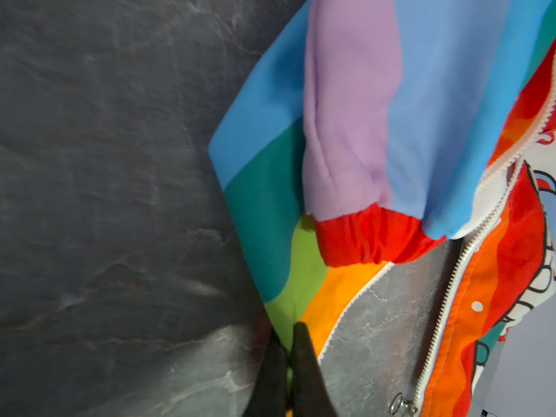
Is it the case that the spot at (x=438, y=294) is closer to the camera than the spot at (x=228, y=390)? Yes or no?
No
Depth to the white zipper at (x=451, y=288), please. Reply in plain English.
Roughly 8.3 in.
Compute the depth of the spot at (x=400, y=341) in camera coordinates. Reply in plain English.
Maybe 7.8 in.
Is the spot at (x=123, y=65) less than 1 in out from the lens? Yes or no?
No
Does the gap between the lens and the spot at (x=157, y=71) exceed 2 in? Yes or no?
Yes
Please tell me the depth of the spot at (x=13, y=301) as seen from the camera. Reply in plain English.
Looks like 2.5 in.
